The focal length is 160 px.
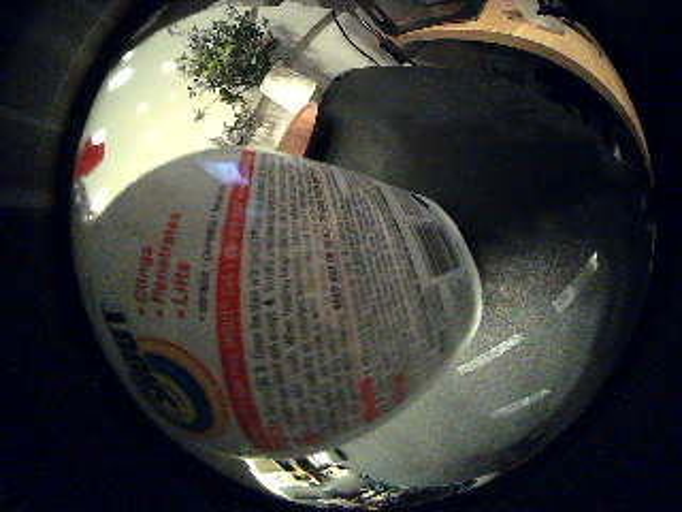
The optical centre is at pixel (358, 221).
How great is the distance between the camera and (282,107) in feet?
1.387

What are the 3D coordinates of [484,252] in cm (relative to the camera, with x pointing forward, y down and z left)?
(8.8, 2.3, -8.0)

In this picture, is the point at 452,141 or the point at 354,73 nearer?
the point at 452,141

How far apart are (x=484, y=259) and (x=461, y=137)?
9.8cm

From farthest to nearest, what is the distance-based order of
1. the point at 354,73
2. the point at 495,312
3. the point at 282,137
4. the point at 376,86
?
the point at 282,137
the point at 354,73
the point at 376,86
the point at 495,312

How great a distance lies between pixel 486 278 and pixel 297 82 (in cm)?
48.7

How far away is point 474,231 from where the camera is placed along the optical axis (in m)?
0.096

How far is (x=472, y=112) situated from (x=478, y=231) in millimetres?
106

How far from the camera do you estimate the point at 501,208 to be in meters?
0.085

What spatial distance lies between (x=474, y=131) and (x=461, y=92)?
0.176 ft

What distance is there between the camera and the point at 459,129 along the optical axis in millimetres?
115

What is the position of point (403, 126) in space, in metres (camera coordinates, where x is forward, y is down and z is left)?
(0.159, -0.100, -0.045)

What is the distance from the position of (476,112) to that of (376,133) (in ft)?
0.391

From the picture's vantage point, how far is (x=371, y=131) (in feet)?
0.642

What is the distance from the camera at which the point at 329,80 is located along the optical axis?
0.416 metres

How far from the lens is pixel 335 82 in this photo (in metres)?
0.366

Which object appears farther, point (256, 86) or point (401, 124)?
point (256, 86)

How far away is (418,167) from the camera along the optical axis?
13.7cm

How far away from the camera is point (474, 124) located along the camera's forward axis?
0.346ft

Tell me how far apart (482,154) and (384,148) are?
104mm

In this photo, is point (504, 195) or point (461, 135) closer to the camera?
point (504, 195)

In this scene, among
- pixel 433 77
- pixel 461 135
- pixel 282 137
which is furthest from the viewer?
pixel 282 137

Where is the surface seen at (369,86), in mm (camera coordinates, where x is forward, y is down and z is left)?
(231, -230, -13)
